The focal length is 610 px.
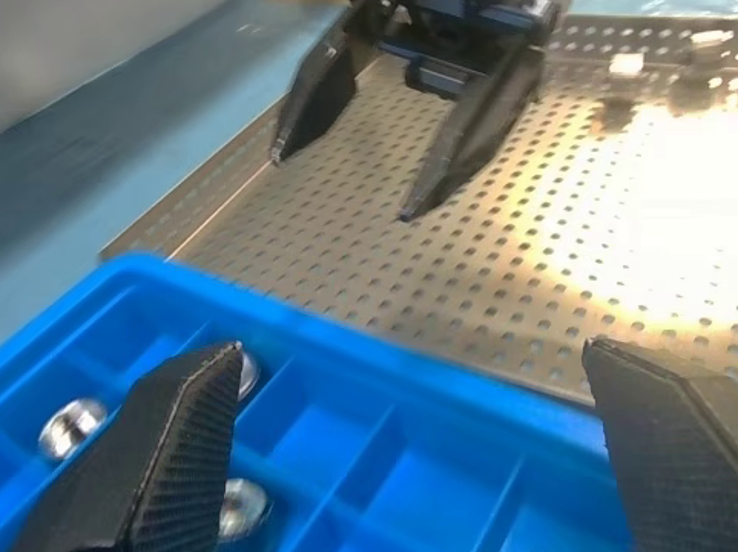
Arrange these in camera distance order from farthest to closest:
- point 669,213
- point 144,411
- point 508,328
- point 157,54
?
point 157,54 > point 669,213 > point 508,328 > point 144,411

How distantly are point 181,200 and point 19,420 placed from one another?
0.665 feet

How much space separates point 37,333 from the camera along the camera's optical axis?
11.22 inches

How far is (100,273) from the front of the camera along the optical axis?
12.41 inches

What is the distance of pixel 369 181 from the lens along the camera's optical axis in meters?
0.455

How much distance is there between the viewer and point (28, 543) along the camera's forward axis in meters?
0.058

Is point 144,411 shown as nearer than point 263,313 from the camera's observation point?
Yes

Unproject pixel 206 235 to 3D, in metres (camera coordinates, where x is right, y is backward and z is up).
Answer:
(-0.119, -0.437, 0.029)

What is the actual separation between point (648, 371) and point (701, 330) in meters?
0.253

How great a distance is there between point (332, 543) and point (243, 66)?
0.549 m

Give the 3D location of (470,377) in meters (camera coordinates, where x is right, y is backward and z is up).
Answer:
(0.039, -0.235, -0.041)

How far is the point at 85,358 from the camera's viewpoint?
297 mm

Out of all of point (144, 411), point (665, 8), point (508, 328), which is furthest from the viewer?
point (665, 8)

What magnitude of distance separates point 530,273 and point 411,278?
69 millimetres

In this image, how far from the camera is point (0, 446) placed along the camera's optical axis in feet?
0.878

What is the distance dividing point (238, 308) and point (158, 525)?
0.227 m

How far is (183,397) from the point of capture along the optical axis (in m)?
0.079

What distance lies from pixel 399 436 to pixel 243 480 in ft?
0.225

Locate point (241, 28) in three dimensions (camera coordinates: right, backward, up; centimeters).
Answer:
(-15.5, -73.4, 29.9)

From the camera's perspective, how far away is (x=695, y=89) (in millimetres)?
469

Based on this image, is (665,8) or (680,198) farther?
(665,8)

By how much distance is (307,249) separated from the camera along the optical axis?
0.406 meters
